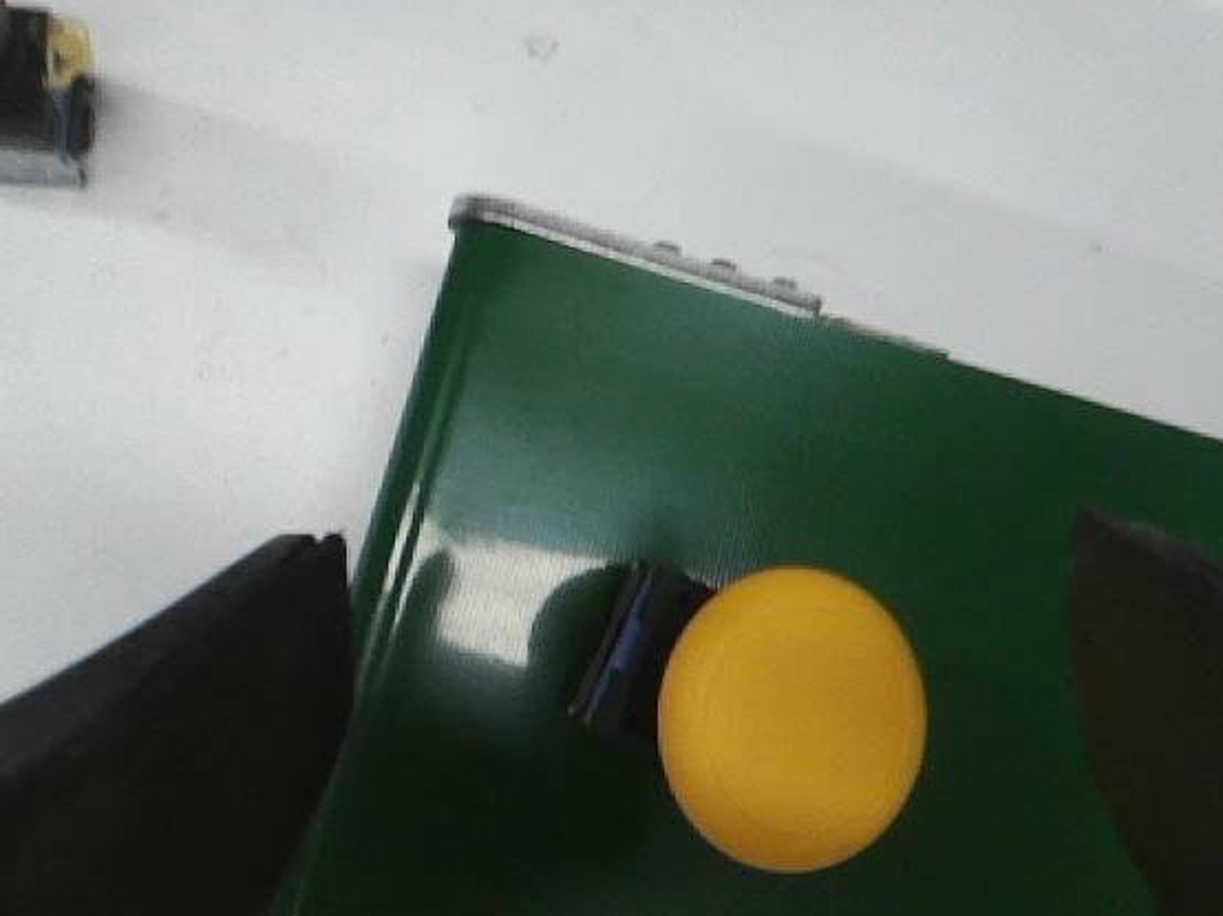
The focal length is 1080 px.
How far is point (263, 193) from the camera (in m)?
0.273
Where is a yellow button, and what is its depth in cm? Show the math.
Location: (791, 707)
Endpoints: (658, 719), (923, 719)
Apparent size = 923 - 658 = 265 px
Physical size ≈ 3.9 cm
Depth = focal length · physical size / apparent size = 1080 · 3.9 / 265 = 15.9 cm
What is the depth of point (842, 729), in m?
0.153
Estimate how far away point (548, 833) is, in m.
0.206
